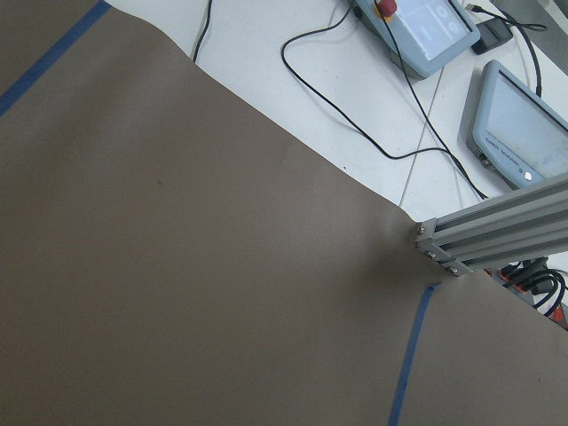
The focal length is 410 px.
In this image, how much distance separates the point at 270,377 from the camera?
1.061 feet

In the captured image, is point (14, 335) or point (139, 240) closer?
point (14, 335)

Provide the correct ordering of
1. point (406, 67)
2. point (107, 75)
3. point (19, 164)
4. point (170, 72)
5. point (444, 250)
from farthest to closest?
1. point (406, 67)
2. point (444, 250)
3. point (170, 72)
4. point (107, 75)
5. point (19, 164)

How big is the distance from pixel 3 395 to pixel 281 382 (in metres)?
0.187

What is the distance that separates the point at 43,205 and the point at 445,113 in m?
0.625

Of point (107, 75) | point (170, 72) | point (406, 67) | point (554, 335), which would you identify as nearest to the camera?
point (107, 75)

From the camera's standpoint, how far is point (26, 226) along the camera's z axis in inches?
11.03

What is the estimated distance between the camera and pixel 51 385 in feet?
0.857

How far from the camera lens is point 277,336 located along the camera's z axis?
0.338 m

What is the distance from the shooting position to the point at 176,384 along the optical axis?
0.294 m

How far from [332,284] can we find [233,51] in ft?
1.115

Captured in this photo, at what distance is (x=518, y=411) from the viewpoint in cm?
43.6

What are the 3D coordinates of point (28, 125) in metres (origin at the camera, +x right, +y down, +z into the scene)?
(-0.186, -0.065, 0.300)

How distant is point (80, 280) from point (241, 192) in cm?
14.5

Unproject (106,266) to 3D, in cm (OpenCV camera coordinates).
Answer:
(-12.8, 3.7, 29.6)

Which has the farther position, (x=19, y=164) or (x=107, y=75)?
(x=107, y=75)

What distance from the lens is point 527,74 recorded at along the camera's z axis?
0.857 meters

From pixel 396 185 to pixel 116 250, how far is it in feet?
1.369

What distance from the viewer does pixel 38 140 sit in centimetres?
29.9

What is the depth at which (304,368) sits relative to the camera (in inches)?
13.38

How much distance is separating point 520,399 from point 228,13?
58.4 cm

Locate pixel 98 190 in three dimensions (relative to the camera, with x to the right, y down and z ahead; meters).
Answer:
(-0.139, -0.019, 0.308)

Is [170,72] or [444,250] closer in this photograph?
[170,72]
